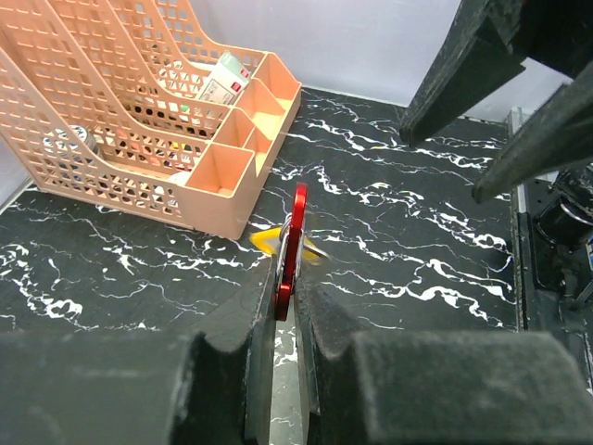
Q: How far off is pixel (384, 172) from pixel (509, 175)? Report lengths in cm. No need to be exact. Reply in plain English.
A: roughly 45 centimetres
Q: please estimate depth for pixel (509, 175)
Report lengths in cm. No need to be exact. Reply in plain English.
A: 13 centimetres or so.
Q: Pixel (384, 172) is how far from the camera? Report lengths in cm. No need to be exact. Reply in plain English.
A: 57 centimetres or so.
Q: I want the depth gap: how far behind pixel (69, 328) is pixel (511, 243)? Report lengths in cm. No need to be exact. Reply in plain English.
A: 42 centimetres, approximately.
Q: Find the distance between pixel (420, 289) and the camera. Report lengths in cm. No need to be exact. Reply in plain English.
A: 45 centimetres, roughly.
